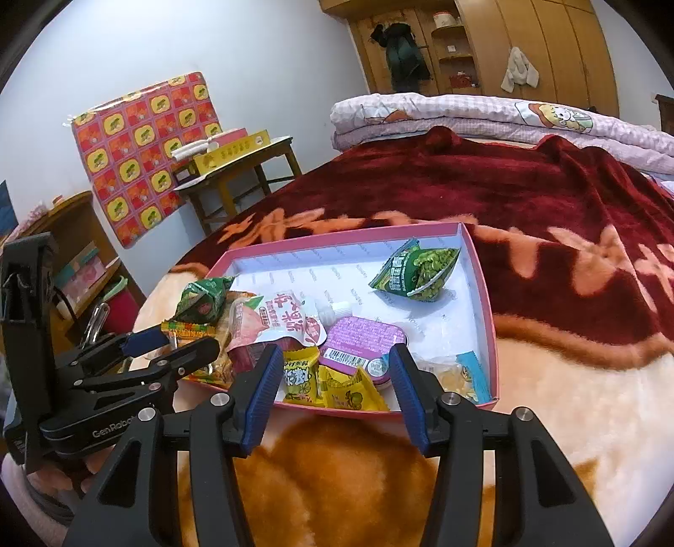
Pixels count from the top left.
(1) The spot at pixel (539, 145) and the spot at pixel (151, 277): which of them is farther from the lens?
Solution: The spot at pixel (151, 277)
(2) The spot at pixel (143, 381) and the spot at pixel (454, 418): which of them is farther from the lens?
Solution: The spot at pixel (143, 381)
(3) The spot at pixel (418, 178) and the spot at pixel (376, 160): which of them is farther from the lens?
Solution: The spot at pixel (376, 160)
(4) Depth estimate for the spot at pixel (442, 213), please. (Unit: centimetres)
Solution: 30.9 cm
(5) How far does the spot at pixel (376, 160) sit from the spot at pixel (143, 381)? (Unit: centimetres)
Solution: 67.3 cm
